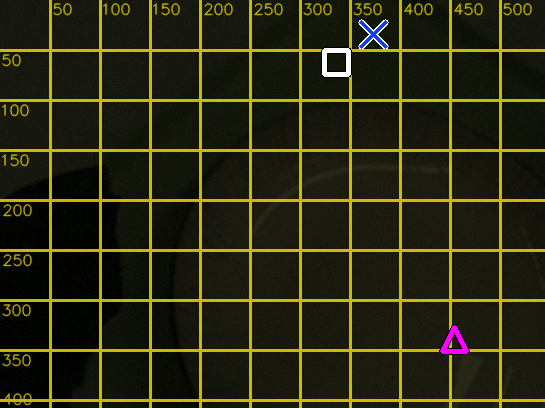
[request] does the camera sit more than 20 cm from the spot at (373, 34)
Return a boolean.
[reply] True
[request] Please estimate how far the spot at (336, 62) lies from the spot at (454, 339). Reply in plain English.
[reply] 15.9 cm or so.
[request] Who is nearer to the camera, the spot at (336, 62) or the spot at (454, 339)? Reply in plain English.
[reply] I'd say the spot at (454, 339).
